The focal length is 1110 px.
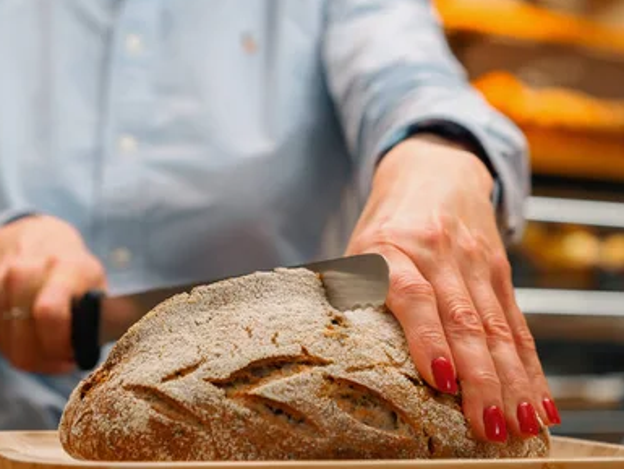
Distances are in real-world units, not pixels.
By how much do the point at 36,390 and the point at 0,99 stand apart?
39cm

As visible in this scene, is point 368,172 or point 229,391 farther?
point 368,172

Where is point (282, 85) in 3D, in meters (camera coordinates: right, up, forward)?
(-0.04, 0.19, 1.44)

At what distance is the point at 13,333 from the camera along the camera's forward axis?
47.6 inches

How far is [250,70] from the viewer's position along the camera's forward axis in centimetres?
147

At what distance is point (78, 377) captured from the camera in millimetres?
1380

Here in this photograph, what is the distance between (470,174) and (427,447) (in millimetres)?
347

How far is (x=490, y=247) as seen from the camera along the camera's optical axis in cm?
92

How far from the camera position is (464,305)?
816mm

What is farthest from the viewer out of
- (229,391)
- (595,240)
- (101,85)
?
(595,240)

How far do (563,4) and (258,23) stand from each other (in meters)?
2.80

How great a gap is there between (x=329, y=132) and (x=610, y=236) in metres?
2.66

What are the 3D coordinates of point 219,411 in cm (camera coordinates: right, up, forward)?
(-6, -12, 72)

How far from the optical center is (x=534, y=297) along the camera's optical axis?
3.71 m

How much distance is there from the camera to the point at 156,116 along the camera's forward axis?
1.43m

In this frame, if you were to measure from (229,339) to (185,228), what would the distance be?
62 cm

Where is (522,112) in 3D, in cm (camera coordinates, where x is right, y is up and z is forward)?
(72, 41, 382)

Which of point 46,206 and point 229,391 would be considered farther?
point 46,206

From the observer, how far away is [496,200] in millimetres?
1129

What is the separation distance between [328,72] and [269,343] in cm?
74

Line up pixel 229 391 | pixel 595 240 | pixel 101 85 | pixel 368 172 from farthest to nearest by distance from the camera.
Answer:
pixel 595 240
pixel 101 85
pixel 368 172
pixel 229 391

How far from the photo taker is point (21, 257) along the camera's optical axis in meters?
1.20

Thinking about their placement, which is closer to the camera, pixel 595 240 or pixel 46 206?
pixel 46 206
